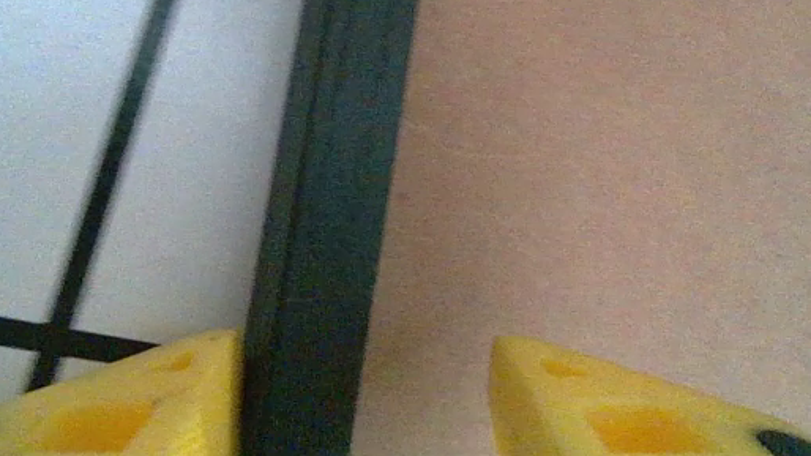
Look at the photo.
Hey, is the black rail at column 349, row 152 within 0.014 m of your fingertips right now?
No
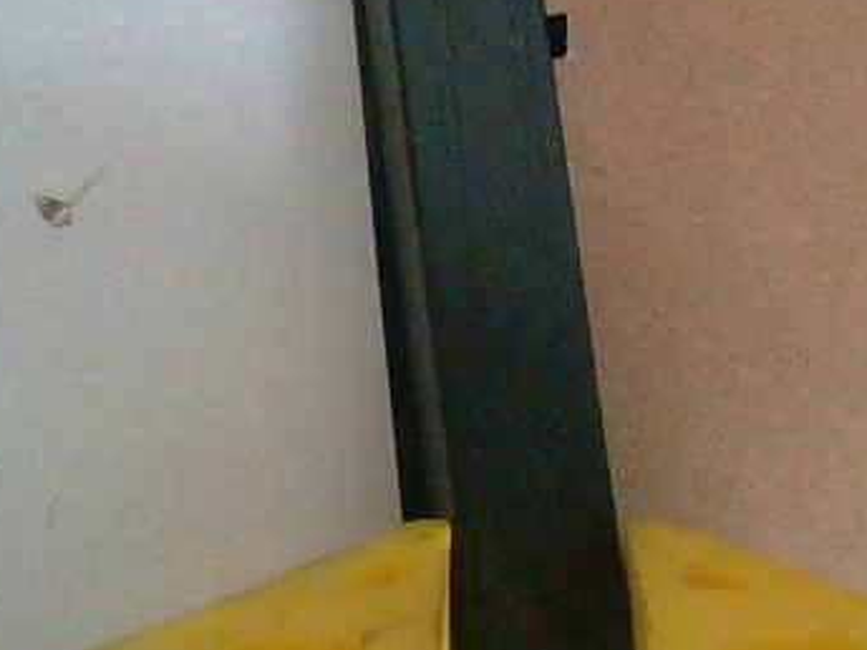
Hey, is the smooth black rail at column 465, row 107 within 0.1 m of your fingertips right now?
Yes
